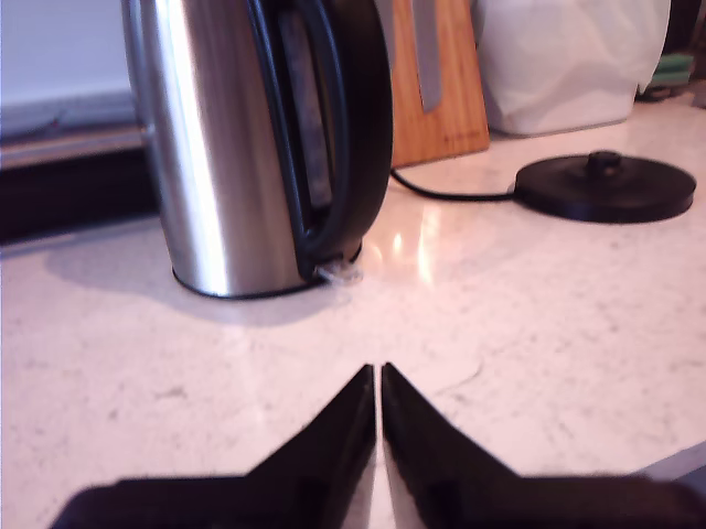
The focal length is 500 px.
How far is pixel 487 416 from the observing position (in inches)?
9.42

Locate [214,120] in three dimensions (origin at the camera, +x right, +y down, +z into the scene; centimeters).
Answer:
(-9.0, -9.2, 29.9)

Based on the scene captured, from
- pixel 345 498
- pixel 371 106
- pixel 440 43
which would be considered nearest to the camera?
pixel 345 498

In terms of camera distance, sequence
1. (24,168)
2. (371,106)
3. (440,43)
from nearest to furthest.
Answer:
(371,106) → (24,168) → (440,43)

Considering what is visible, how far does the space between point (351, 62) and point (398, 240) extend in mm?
201

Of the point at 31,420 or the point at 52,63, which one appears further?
the point at 52,63

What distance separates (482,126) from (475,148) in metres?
0.03

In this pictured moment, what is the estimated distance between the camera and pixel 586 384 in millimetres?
252

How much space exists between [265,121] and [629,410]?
0.824ft

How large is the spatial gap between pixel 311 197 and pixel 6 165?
10.31 inches

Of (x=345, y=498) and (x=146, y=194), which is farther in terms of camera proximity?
(x=146, y=194)

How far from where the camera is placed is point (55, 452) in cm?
24.1

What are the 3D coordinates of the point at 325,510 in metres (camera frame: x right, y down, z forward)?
(-0.006, 0.033, 0.071)

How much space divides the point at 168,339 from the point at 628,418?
0.859ft

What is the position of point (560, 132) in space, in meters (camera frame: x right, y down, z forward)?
(0.270, -0.197, 0.694)

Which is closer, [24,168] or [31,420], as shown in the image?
[31,420]

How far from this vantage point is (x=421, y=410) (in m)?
0.10

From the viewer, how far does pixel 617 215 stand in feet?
1.35

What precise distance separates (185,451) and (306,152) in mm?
178

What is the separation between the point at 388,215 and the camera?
472 mm

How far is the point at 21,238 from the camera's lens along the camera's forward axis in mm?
483

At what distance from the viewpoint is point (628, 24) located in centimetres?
64.6

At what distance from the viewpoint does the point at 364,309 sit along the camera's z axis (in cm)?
33.1
